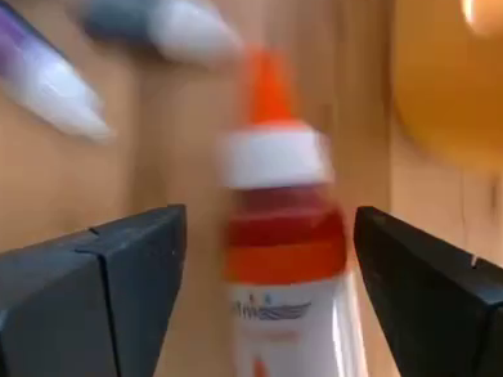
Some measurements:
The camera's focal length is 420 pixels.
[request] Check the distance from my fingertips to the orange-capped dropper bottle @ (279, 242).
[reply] Roughly 0.5 in
